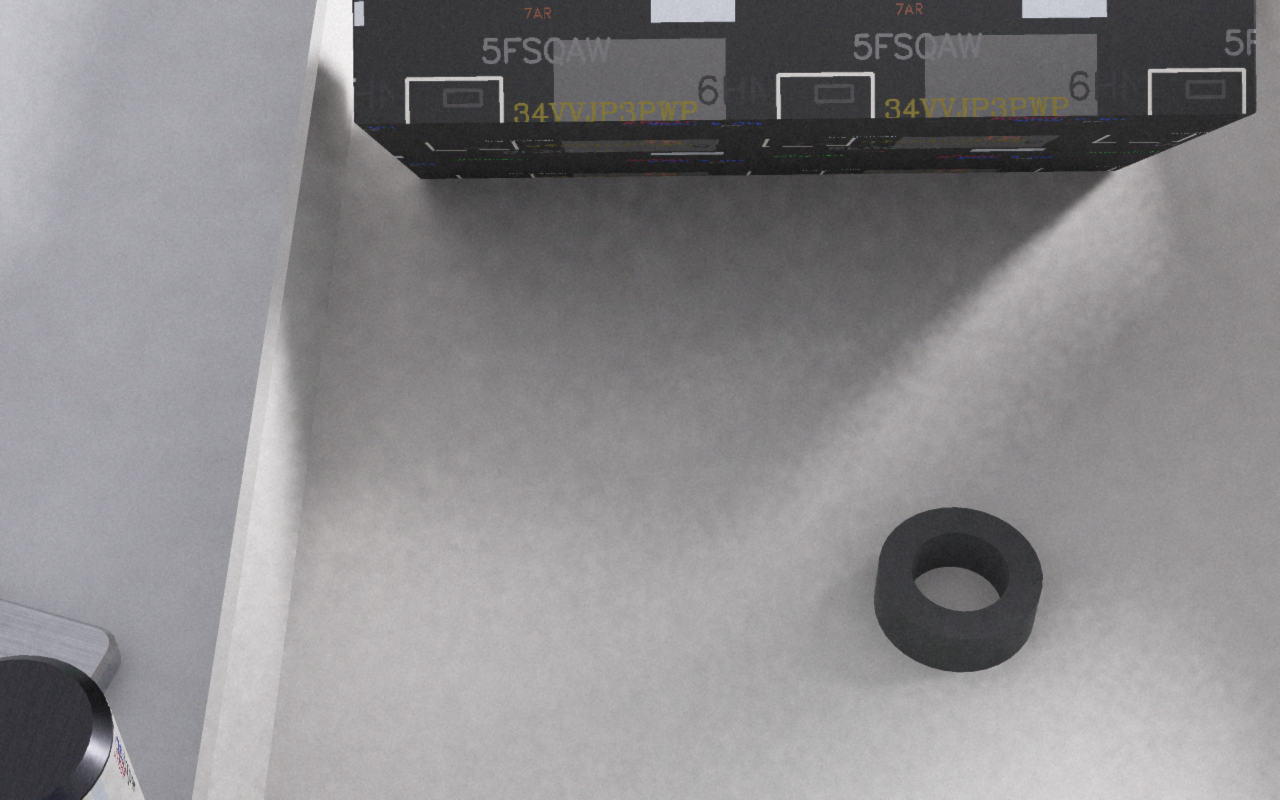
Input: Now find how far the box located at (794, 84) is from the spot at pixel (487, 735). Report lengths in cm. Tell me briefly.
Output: About 22.8cm.
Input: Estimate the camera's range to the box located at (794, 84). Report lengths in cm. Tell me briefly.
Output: Its depth is about 63.6cm.
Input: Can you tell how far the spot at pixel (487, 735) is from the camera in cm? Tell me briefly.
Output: The camera is 65.0cm from the spot at pixel (487, 735).
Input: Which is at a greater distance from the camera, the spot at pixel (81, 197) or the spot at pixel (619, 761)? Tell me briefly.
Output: The spot at pixel (81, 197) is the more distant one.
